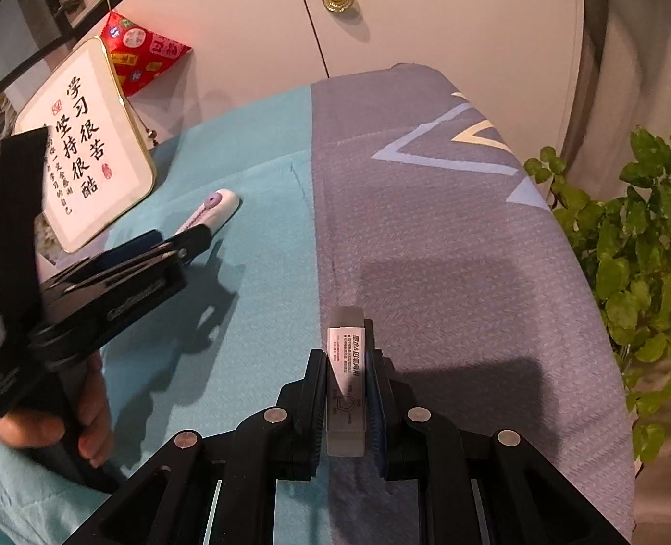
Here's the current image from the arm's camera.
Q1. what's the real distance point (439,182) to point (272,73)
A1. Roughly 0.47 m.

Q2. What distance is point (439,182) from the camera at?
A2. Somewhere near 0.18 m.

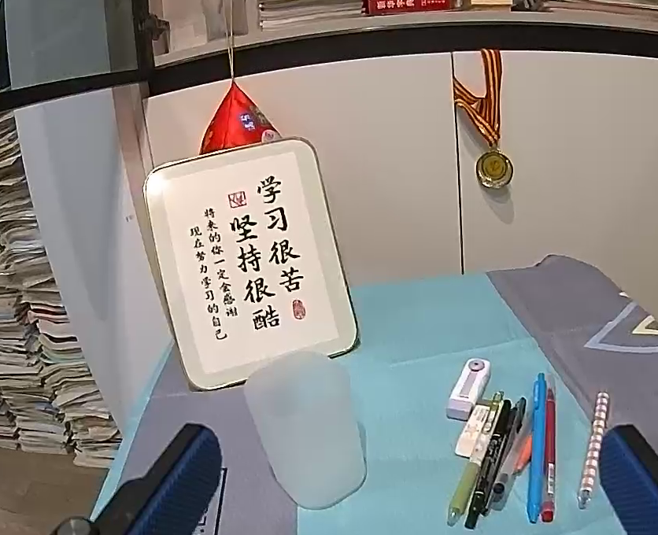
Q3. what's the real distance point (315,422) to point (80,185)
A3. Roughly 0.68 m.

Q4. What distance is point (80,185) from the camera at?
A4. Somewhere near 0.76 m.

